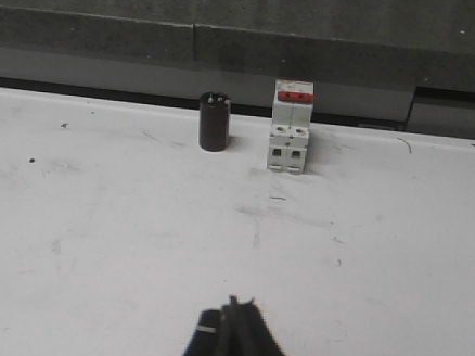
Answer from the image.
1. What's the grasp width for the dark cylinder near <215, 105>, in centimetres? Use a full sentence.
The real-world width of the dark cylinder near <215, 105> is close to 2.7 centimetres.
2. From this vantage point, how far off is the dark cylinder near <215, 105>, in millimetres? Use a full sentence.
In this image, the depth of the dark cylinder near <215, 105> is roughly 501 millimetres.
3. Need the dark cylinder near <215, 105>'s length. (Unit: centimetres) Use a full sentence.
At its longest, the dark cylinder near <215, 105> measures roughly 5.7 centimetres.
